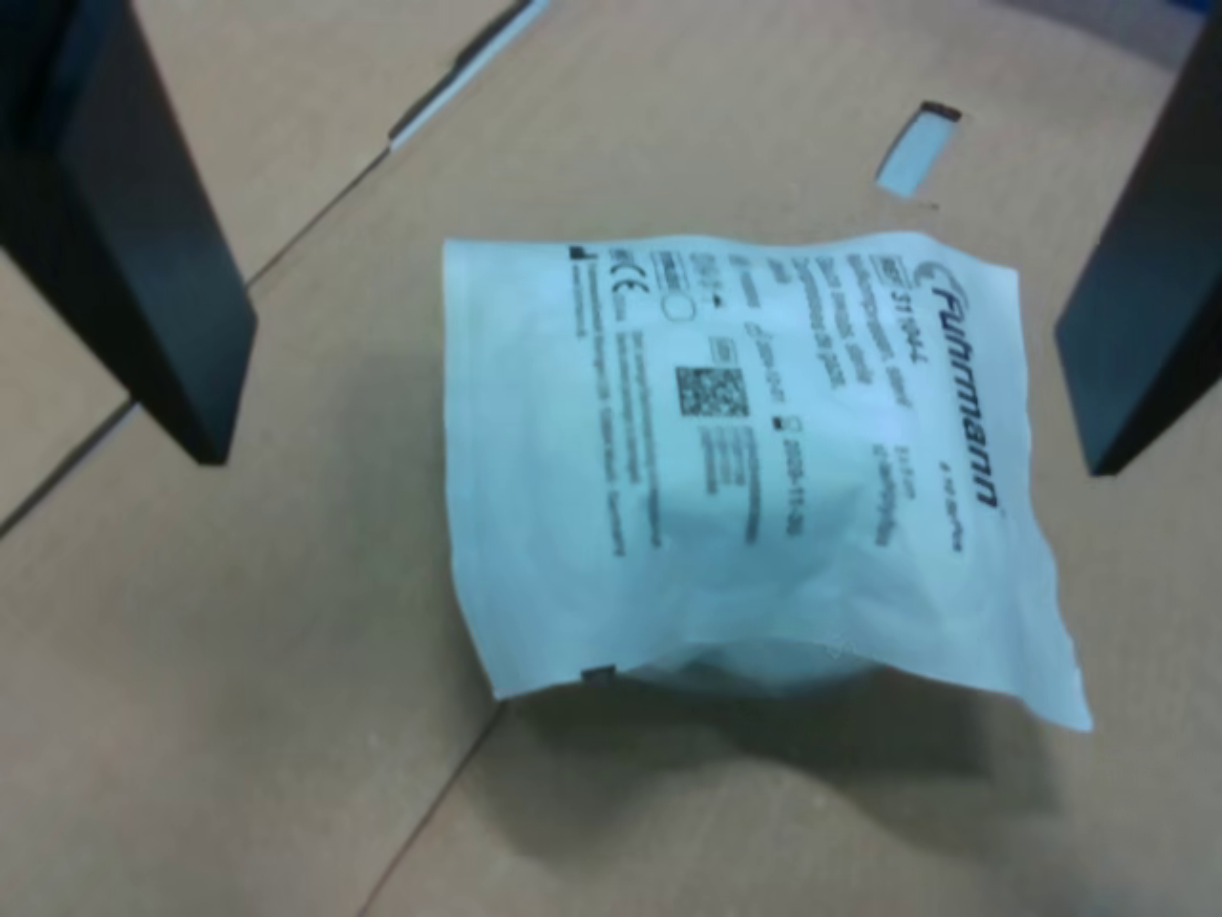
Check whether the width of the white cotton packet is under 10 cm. yes
